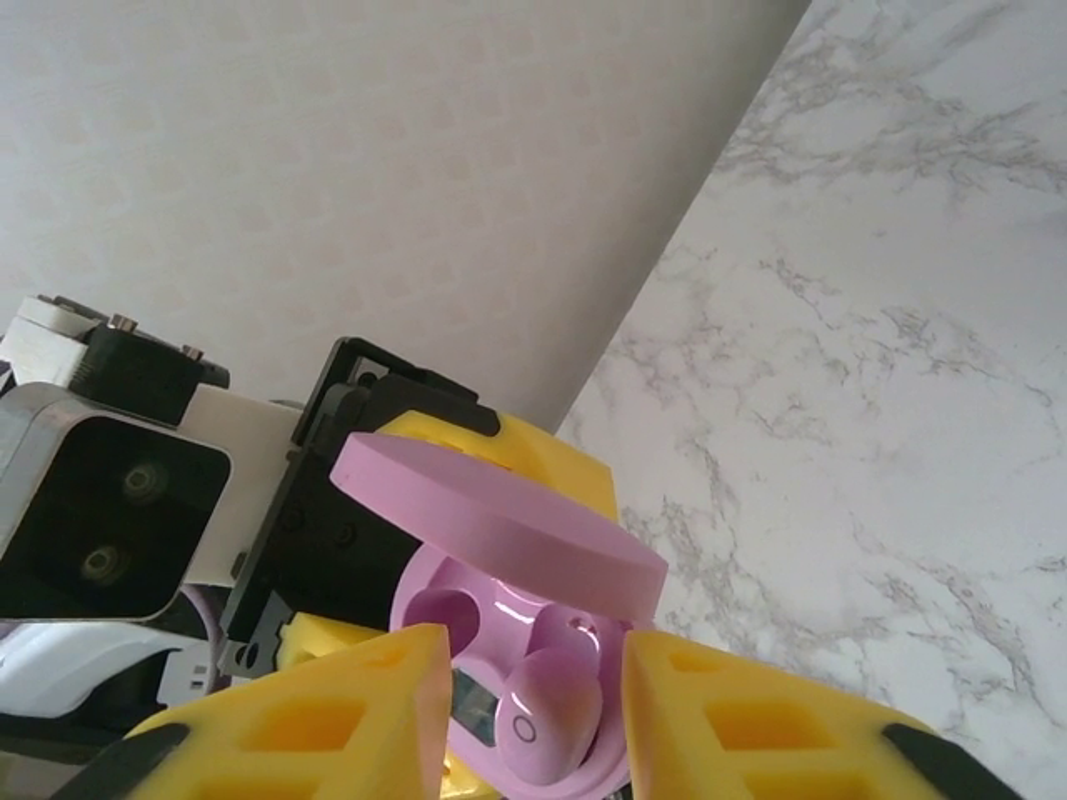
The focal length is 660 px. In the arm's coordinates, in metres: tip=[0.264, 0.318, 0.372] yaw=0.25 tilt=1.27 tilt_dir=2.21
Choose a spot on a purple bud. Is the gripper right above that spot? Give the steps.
Purple bud: pixel (551, 709)
Where the gripper would land: (615, 673)
Offset right in the image: about -0.009 m
Offset up in the image: about -0.005 m
Image right, in the arm's axes = (cos(yaw), sin(yaw)) = (cos(0.25), sin(0.25)) = (0.969, 0.247)
Image up, in the arm's axes = (-sin(yaw), cos(yaw)) = (-0.247, 0.969)
Move = offset right * image right + offset up * image up = -0.009 * (0.969, 0.247) + (-0.005) * (-0.247, 0.969) = (-0.007, -0.007) m
New position = tip + move = (0.264, 0.318) + (-0.007, -0.007) = (0.257, 0.311) m
Distance to move = sqrt((-0.007)^2 + (-0.007)^2) = 0.010 m
Lined up (within 0.02 m)? 0.010 < 0.02, so yes
